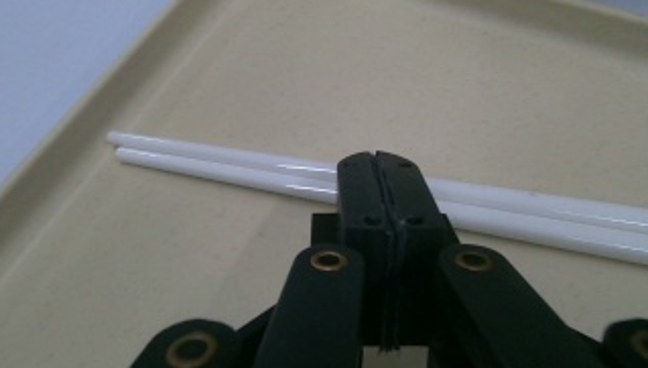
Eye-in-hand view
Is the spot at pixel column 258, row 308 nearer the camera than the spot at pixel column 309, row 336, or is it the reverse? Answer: spot at pixel column 309, row 336
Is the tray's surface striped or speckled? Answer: Speckled
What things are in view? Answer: A gripper, two thin white sticks that look like chopsticks, a beige tray and a pale surface beyond it.
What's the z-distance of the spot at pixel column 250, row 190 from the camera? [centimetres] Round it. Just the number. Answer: 12
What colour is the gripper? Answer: Black
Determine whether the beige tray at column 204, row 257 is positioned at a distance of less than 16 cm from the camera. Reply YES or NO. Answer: YES
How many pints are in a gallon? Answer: Eight pints
